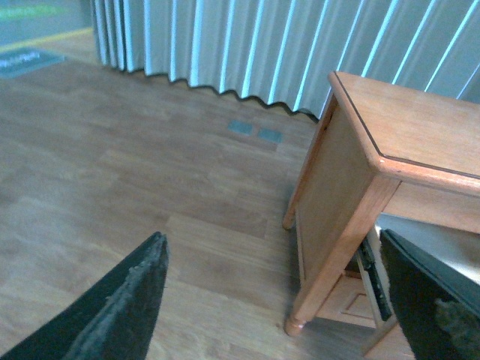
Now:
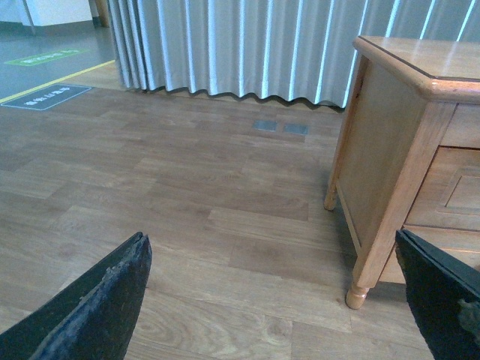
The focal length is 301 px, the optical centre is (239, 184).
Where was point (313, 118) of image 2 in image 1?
[289, 125]
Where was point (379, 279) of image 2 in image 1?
[316, 315]
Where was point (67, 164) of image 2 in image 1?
[24, 146]
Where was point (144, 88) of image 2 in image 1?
[121, 68]
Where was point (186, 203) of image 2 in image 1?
[145, 206]
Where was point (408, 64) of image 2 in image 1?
[365, 128]
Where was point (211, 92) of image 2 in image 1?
[191, 83]
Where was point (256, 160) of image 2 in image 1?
[225, 165]
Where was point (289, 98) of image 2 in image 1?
[268, 101]
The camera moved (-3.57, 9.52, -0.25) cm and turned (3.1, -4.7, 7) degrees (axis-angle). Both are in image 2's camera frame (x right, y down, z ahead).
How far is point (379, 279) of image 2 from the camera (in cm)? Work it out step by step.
Match in image 1: (316, 315)
Lens distortion: small
Corrected for the turn = (316, 315) rotated by (-3.1, 4.7, -7) degrees = (363, 326)
Disparity in y = 326 - 279 = 47 px
Pixels from centre = 326 - 184 = 142 px
Depth = (focal length * move down - pixels from centre * move ahead) / disparity = (301 * 9.52 - 142 * (-0.25)) / 47 = (2865.52 - (-35.5)) / 47 = 2901.02 / 47 = 61.7 cm
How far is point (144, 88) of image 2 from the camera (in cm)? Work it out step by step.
Match in image 1: (121, 68)
Lens distortion: small
Corrected for the turn = (121, 68) rotated by (-3.1, 4.7, -7) degrees = (139, 102)
Disparity in y = 102 - 88 = 14 px
Pixels from centre = 102 - 184 = -82 px
Depth = (focal length * move down - pixels from centre * move ahead) / disparity = (301 * 9.52 - (-82) * (-0.25)) / 14 = (2865.52 - 20.5) / 14 = 2845.02 / 14 = 203.2 cm
